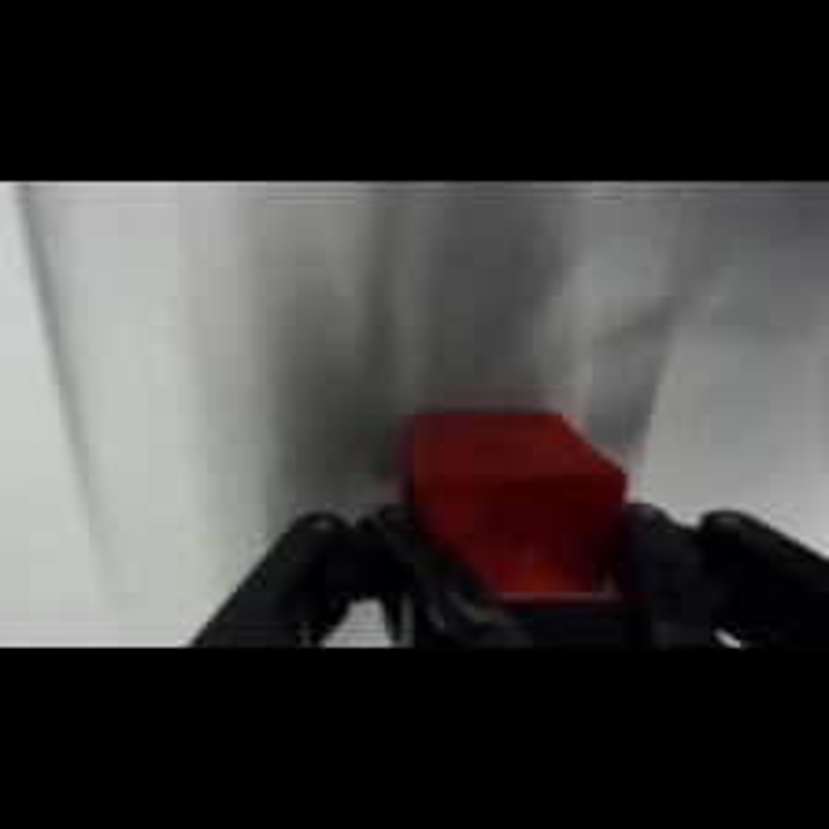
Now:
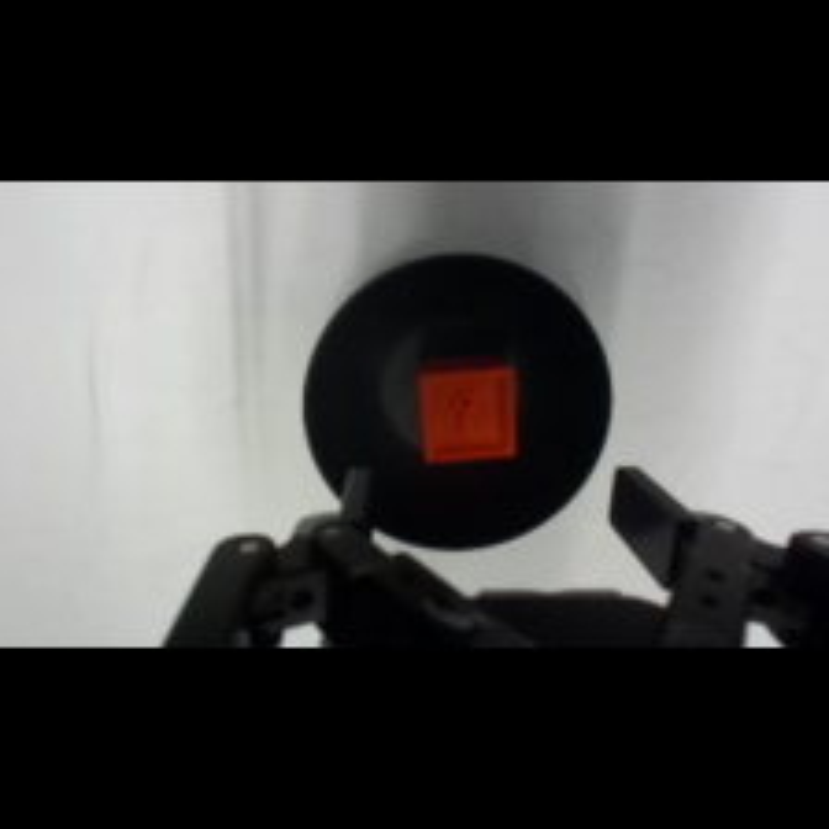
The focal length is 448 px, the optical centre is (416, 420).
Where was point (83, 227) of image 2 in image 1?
out of view
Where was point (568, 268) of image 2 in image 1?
out of view
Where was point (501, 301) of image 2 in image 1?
out of view
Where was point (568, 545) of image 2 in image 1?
out of view
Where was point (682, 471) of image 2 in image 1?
out of view
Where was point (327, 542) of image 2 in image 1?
on the gripper
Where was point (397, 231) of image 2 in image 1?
out of view
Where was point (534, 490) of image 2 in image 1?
out of view
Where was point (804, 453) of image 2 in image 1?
out of view
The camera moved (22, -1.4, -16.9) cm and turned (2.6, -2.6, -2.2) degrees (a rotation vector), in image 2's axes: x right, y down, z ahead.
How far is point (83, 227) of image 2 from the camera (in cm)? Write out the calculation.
Same point in image 1: out of view, so can't triangulate
Depth by eye: about 29.1 cm
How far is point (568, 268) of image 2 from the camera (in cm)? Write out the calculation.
Same point in image 1: out of view, so can't triangulate
Depth by eye: about 29.2 cm
